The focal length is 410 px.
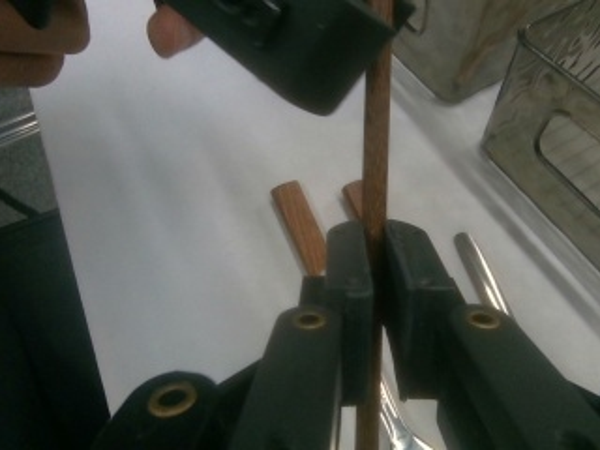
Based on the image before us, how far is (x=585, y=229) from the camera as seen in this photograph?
0.606ft

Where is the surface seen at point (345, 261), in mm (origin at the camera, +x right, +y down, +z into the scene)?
(10, 8, 86)

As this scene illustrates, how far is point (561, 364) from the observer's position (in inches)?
6.87

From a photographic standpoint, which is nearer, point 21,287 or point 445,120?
point 445,120

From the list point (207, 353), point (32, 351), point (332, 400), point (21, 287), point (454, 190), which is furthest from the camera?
point (21, 287)

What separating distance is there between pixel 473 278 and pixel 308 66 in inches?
6.32

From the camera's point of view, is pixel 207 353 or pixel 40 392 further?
pixel 40 392

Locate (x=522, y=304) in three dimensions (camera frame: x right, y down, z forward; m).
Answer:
(0.109, 0.039, 0.189)

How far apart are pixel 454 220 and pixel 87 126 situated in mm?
239

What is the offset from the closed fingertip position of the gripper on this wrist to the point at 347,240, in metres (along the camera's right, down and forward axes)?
(-0.008, -0.005, -0.017)

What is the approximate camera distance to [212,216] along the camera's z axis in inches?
9.20

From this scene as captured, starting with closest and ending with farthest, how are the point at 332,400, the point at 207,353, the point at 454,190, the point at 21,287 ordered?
the point at 332,400
the point at 207,353
the point at 454,190
the point at 21,287

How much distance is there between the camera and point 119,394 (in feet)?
0.637

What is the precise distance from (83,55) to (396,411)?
0.318 m

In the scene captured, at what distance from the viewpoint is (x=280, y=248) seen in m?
0.219

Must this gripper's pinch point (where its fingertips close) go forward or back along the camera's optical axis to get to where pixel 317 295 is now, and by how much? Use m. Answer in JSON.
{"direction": "back", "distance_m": 0.028}

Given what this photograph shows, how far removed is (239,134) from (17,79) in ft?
0.400

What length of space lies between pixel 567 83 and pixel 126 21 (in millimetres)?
311

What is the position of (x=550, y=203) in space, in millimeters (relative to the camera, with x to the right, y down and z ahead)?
(129, -11, 199)

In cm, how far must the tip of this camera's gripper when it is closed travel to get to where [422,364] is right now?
4.0

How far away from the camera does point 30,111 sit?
3.976 feet

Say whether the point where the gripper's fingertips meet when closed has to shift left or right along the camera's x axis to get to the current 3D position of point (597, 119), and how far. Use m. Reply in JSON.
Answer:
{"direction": "right", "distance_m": 0.100}

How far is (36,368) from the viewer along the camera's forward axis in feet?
0.788

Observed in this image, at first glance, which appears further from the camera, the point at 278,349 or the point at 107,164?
the point at 107,164

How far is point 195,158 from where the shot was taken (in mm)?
255

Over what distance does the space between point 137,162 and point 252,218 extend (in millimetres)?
85

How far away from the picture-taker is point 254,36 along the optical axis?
0.076 m
